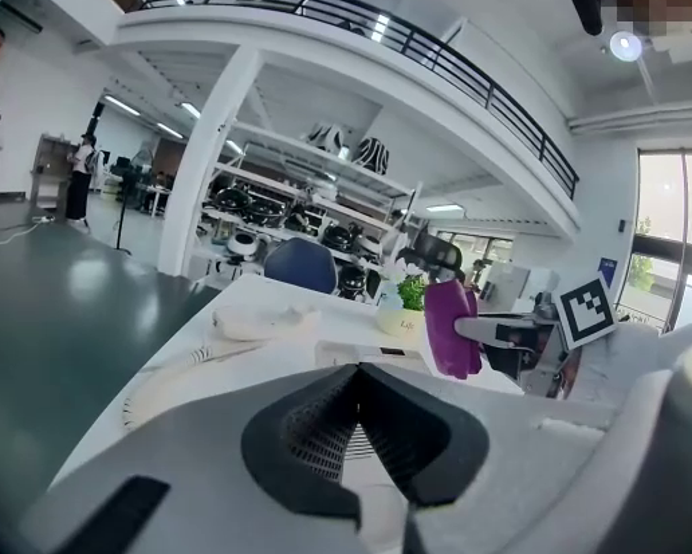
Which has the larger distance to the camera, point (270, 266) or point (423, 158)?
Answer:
Point (423, 158)
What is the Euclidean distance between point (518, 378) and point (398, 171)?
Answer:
4.03m
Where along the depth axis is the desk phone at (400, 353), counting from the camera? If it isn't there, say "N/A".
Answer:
0.28m
